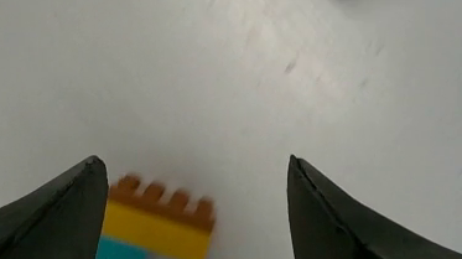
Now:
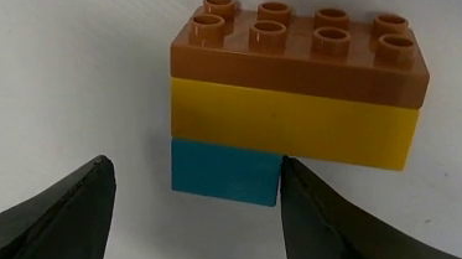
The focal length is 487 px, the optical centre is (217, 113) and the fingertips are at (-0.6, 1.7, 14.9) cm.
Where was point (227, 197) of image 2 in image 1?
out of view
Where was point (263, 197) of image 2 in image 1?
out of view
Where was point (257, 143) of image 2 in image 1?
[138, 242]
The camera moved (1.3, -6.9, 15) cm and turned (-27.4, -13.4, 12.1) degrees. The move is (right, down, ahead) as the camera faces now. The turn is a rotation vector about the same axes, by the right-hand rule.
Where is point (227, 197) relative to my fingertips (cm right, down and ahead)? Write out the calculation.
In image 1: out of view, so can't triangulate
Estimated depth: about 14.3 cm
Right of the camera = (x - centre x) * depth / focal length = (227 - 217) * 14.3 / 487 = 0.3 cm
Down from the camera = (y - centre y) * depth / focal length = (197 - 113) * 14.3 / 487 = 2.5 cm
From the fingertips = (right, down, depth) - fingertips = (0.3, 2.5, 14.3) - (-0.6, 1.7, 14.9) = (0.9, 0.8, -0.6) cm
Between the fingers? yes
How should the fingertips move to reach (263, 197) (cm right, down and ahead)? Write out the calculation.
In image 1: out of view, so can't triangulate
Estimated depth: about 14.0 cm
Right of the camera = (x - centre x) * depth / focal length = (263 - 217) * 14.0 / 487 = 1.3 cm
Down from the camera = (y - centre y) * depth / focal length = (197 - 113) * 14.0 / 487 = 2.4 cm
From the fingertips = (right, down, depth) - fingertips = (1.3, 2.4, 14.0) - (-0.6, 1.7, 14.9) = (1.9, 0.7, -0.9) cm
Between the fingers? yes
